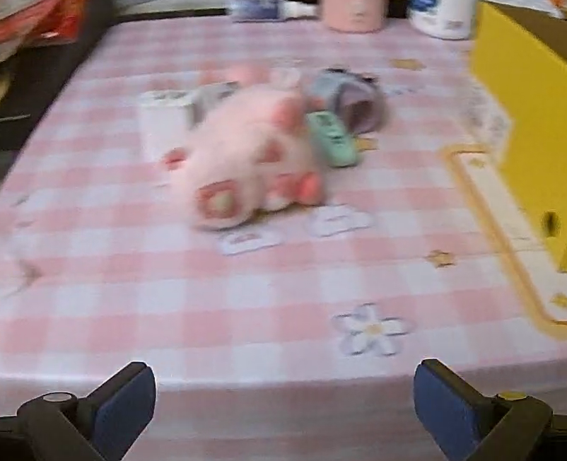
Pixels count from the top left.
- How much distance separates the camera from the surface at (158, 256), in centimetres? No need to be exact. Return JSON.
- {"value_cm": 33}
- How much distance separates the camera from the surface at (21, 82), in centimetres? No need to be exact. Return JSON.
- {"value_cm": 51}
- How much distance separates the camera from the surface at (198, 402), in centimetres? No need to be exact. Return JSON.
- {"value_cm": 26}
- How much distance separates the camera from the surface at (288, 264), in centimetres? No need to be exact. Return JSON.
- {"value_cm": 32}
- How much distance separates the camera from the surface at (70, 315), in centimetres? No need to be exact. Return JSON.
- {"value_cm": 29}
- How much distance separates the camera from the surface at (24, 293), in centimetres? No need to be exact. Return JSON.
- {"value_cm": 30}
